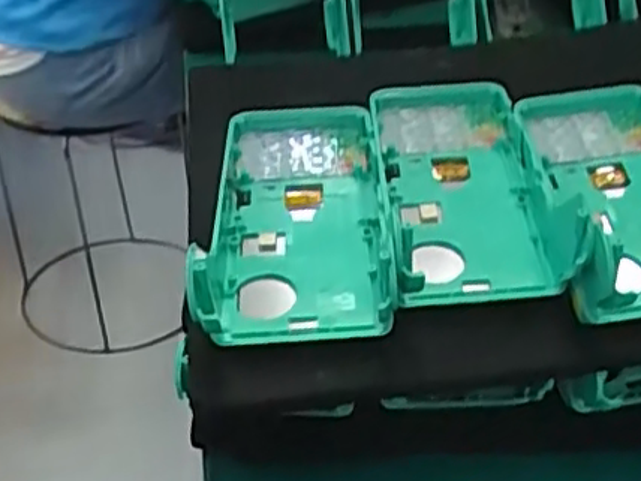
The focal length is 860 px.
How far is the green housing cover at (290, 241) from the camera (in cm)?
39.6
